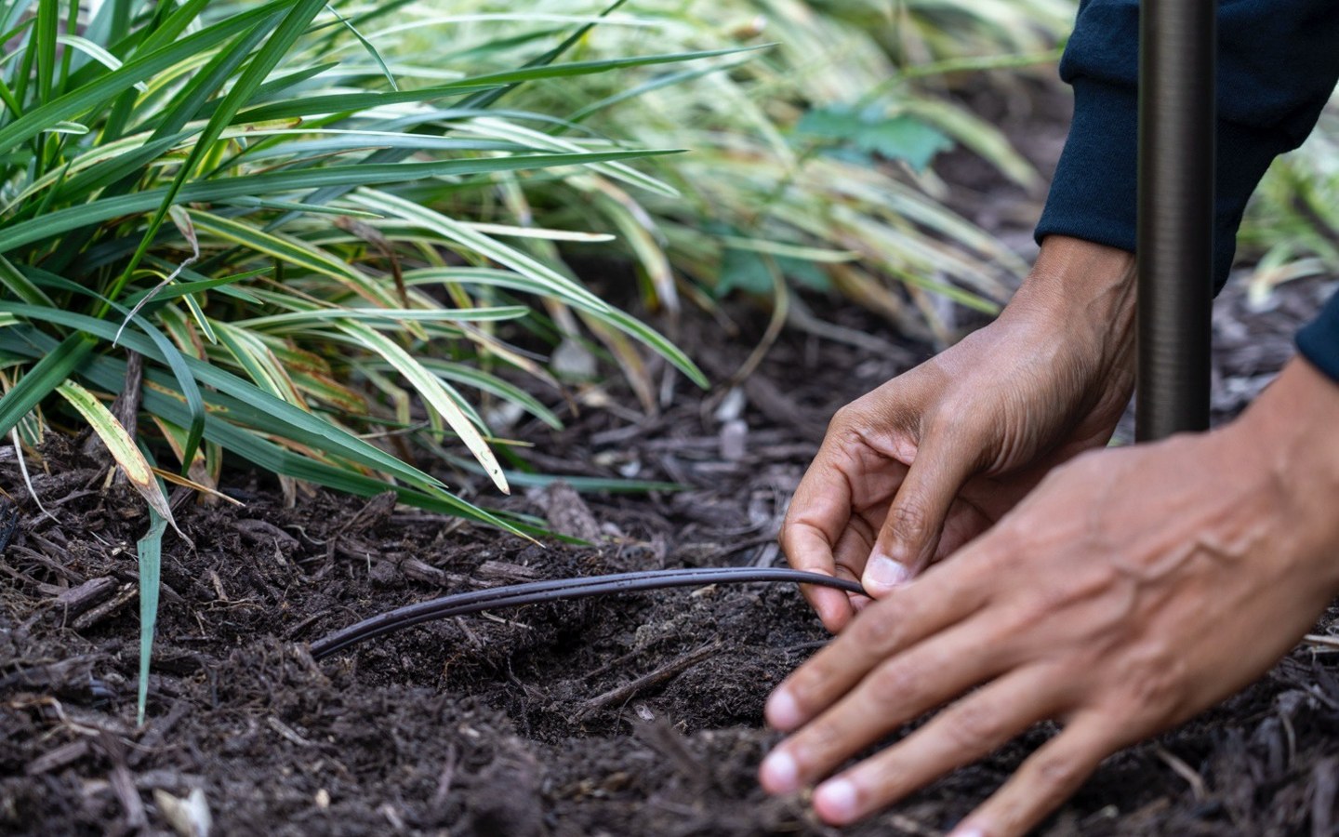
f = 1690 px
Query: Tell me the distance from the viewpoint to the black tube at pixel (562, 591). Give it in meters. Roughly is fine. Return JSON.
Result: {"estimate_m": 0.73}
